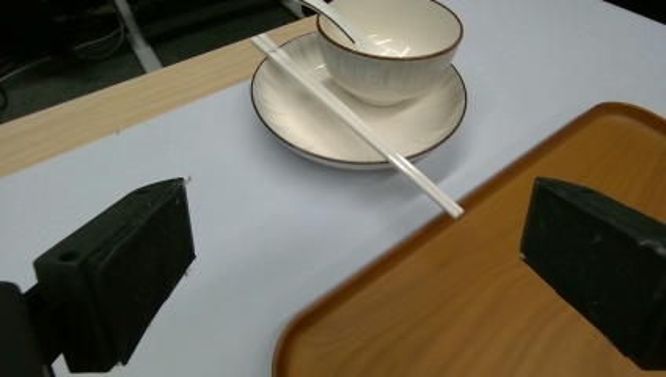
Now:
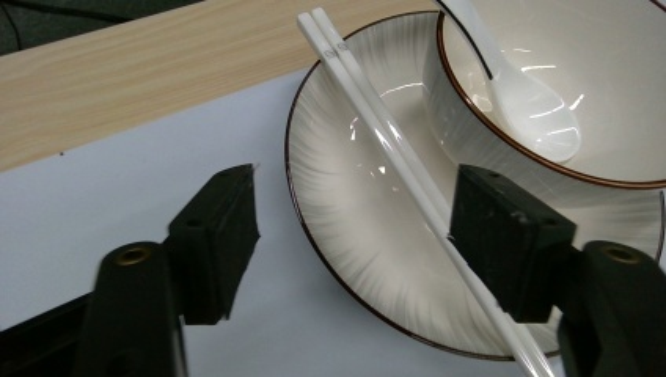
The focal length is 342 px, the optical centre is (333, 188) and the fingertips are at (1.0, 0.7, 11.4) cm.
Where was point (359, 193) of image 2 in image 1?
[302, 122]
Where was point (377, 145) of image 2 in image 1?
[308, 91]
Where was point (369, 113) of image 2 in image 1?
[298, 75]
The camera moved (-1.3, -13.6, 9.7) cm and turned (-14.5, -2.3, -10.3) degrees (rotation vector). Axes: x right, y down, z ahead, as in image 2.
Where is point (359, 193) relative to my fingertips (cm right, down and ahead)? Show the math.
Match in image 1: (302, 122)
Lens distortion: small
With the camera's turn undone = (302, 122) rotated by (14.5, 2.3, 10.3) degrees = (335, 22)
Parallax in y = 22 - 193 = -171 px
Pixels from centre = 22 - 188 = -166 px
Depth = (focal length * move down - pixels from centre * move ahead) / parallax = (342 * (-13.6) - (-166) * 9.7) / (-171) = (-4651.2 - (-1610.2)) / (-171) = -3041 / (-171) = 17.8 cm
Right of the camera = (x - centre x) * depth / focal length = (359 - 333) * 17.8 / 342 = 1.4 cm
Down from the camera = (y - centre y) * depth / focal length = (193 - 188) * 17.8 / 342 = 0.3 cm
Offset = (right, down, depth) - fingertips = (1.4, 0.3, 17.8) - (1.0, 0.7, 11.4) = (0.4, -0.4, 6.4) cm
Would the fingertips close on that exact spot? no
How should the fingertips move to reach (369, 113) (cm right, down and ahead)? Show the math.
Match in image 1: (298, 75)
Lens distortion: small
With the camera's turn undone = (298, 75) rotated by (14.5, 2.3, 10.3) degrees = (340, -35)
Parallax in y = -35 - 113 = -148 px
Pixels from centre = -35 - 188 = -223 px
Depth = (focal length * move down - pixels from centre * move ahead) / parallax = (342 * (-13.6) - (-223) * 9.7) / (-148) = (-4651.2 - (-2163.1)) / (-148) = -2488.1 / (-148) = 16.8 cm
Right of the camera = (x - centre x) * depth / focal length = (369 - 333) * 16.8 / 342 = 1.8 cm
Down from the camera = (y - centre y) * depth / focal length = (113 - 188) * 16.8 / 342 = -3.7 cm
Offset = (right, down, depth) - fingertips = (1.8, -3.7, 16.8) - (1.0, 0.7, 11.4) = (0.8, -4.4, 5.4) cm
Would the fingertips close on that exact spot? no
